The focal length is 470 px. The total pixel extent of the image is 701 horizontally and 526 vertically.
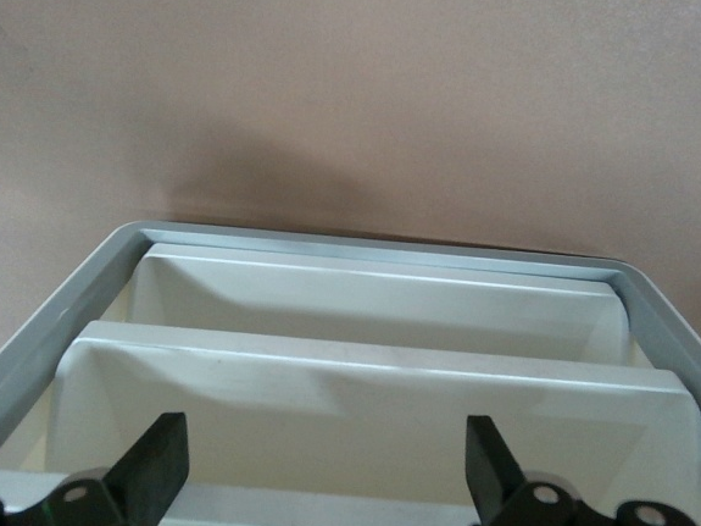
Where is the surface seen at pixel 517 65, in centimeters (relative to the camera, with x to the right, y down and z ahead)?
(7.5, -8.9, 21.0)

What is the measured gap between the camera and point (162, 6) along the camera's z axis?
0.211m

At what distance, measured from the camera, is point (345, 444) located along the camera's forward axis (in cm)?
20.6

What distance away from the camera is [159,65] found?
22.5cm

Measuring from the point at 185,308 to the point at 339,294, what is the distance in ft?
0.281

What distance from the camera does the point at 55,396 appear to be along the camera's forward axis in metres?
0.181

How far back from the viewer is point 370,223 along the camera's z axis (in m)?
0.260

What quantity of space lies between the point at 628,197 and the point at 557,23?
0.095 m

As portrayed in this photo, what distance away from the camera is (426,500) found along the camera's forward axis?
0.220 metres

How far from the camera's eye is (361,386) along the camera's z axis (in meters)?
0.190

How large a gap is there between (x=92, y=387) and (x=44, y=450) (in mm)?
27

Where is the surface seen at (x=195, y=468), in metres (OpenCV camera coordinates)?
(-0.072, 0.095, 0.220)

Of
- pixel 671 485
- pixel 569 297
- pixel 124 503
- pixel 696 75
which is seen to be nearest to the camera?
pixel 124 503

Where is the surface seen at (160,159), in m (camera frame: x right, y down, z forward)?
(-0.101, -0.055, 0.251)

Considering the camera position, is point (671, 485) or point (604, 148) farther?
point (604, 148)

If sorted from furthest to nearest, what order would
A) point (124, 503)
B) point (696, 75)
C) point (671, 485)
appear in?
point (696, 75) > point (671, 485) > point (124, 503)

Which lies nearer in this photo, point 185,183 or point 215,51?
point 215,51

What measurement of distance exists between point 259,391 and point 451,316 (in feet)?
0.374

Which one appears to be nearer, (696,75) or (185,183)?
(696,75)

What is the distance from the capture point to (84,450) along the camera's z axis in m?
0.193

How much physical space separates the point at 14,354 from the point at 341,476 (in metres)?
0.142

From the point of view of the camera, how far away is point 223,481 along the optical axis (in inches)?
8.77

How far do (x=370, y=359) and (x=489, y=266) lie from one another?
0.097m
